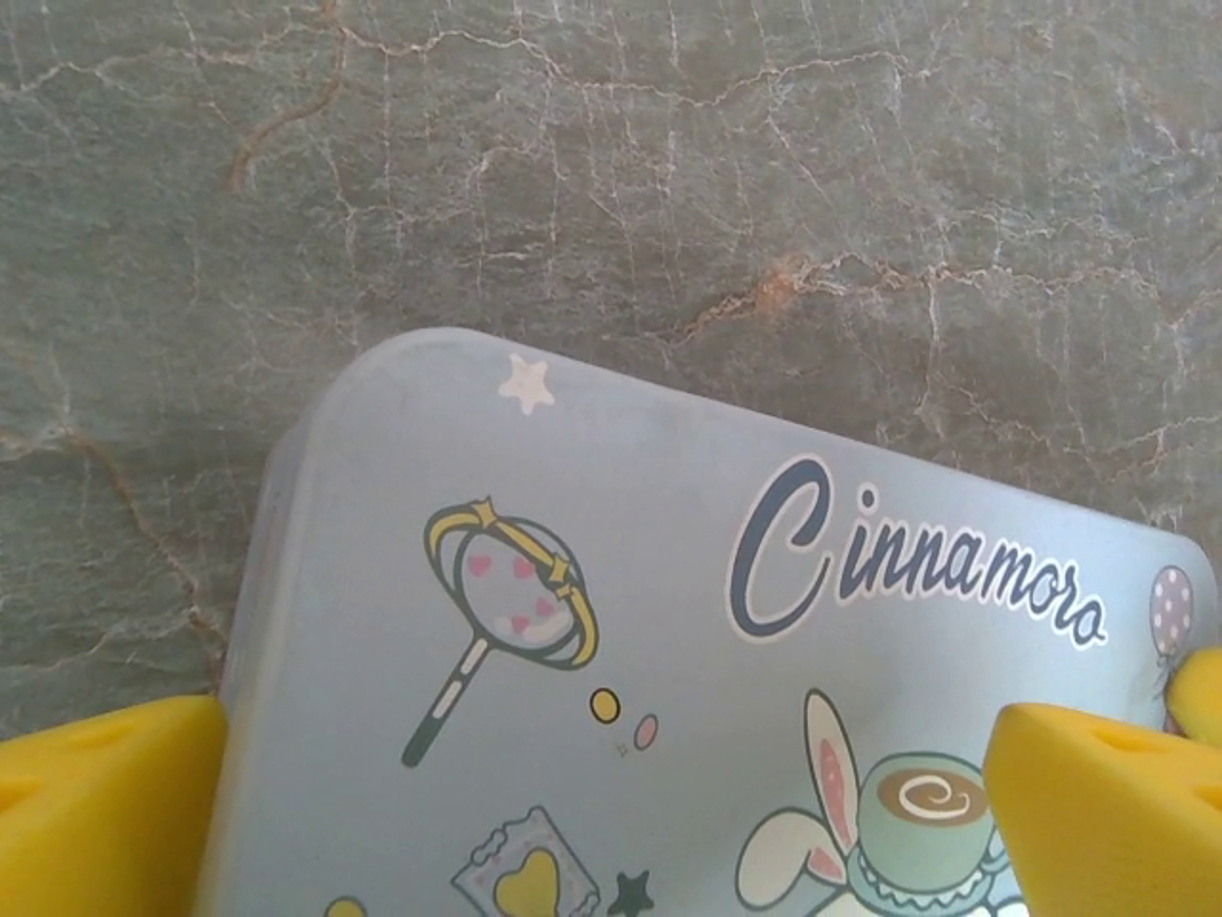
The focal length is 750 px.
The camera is 15 centimeters above the table.
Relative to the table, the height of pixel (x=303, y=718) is 6 centimeters.
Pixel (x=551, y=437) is 6 centimeters above the table.
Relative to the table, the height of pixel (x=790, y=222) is 0 centimeters.
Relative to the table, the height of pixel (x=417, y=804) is 6 centimeters.
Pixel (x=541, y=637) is 6 centimeters above the table.
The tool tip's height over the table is 6 centimeters.
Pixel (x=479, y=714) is 6 centimeters above the table.
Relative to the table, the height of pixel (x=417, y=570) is 6 centimeters.
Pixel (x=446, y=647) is 6 centimeters above the table.
